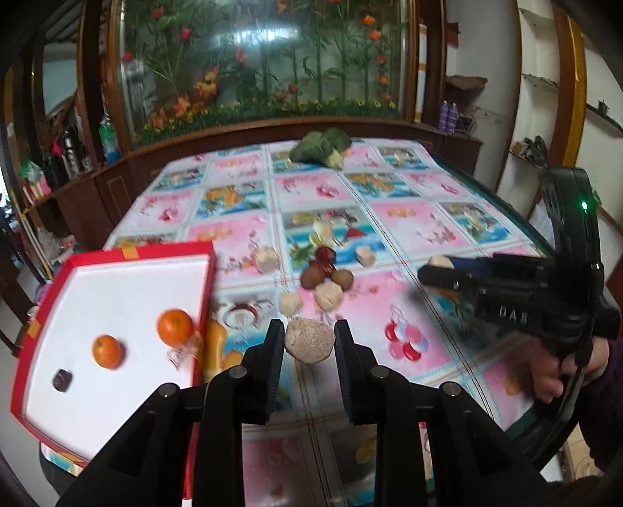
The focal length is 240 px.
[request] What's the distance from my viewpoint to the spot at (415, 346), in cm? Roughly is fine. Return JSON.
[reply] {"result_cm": 20}
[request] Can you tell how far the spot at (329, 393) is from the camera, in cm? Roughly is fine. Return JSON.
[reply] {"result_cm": 17}
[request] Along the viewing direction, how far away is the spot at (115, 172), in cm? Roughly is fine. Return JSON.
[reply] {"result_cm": 100}
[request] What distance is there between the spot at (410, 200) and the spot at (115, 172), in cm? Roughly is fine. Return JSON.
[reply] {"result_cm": 153}
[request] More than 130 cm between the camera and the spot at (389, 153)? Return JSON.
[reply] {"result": false}
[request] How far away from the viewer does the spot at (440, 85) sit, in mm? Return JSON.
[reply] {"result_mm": 1108}
